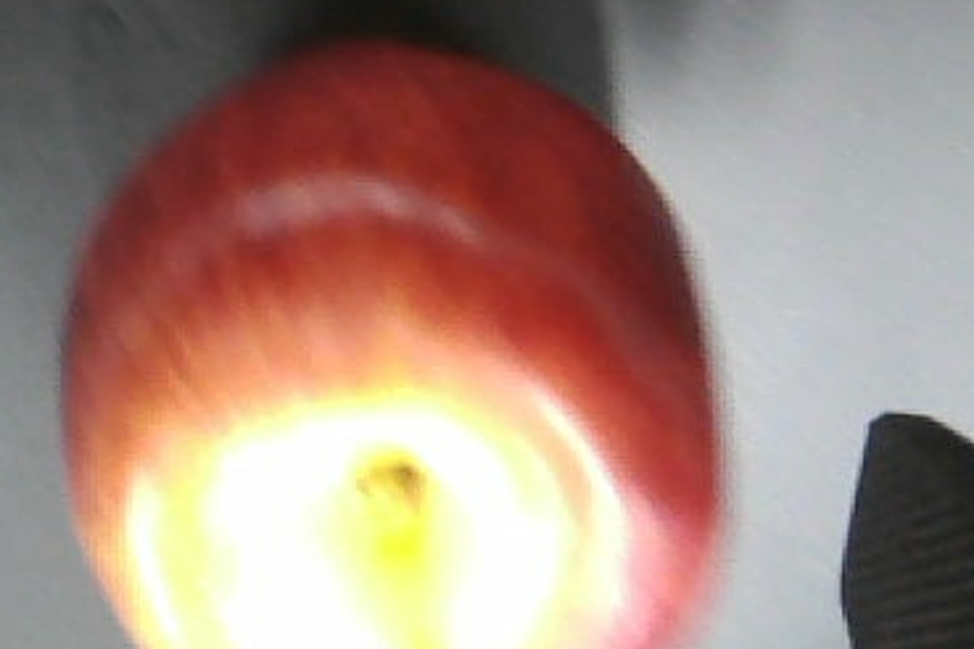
How far must the fingertips go to be at the apple? Answer: about 0.6 centimeters
